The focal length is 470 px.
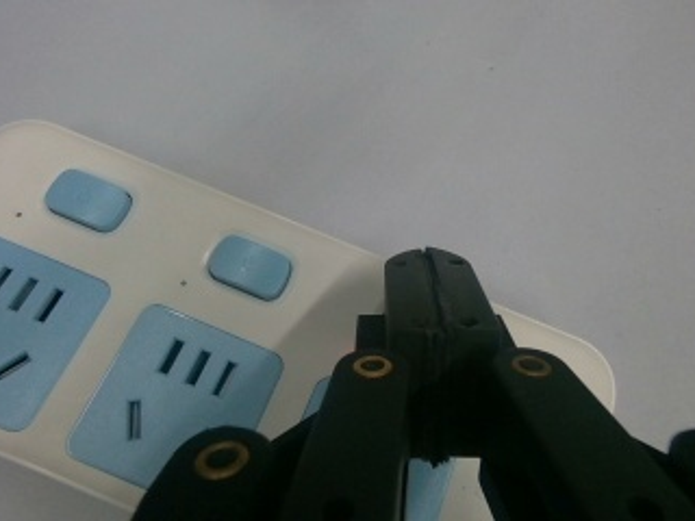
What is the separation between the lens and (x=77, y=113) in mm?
159

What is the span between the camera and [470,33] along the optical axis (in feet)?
0.583

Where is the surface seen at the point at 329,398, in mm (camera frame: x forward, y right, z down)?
(65, -2, 19)

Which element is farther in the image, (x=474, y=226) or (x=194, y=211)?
(x=474, y=226)

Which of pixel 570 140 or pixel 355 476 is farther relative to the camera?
pixel 570 140

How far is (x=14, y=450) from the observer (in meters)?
0.099

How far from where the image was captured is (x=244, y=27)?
0.174m

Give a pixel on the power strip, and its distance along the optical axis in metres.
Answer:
(137, 326), 0.108 metres

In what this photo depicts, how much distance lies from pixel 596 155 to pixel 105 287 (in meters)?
0.159

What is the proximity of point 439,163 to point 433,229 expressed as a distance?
0.080 ft

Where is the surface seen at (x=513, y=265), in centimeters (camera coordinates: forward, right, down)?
(14.8, 5.4, 0.2)

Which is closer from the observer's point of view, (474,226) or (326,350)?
(326,350)

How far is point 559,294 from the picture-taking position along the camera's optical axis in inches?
5.72

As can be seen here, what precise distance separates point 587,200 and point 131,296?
0.142 metres

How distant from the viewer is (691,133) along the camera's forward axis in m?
0.168

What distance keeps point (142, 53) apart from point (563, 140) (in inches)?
5.96

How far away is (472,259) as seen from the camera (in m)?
0.148

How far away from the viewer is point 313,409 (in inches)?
4.08
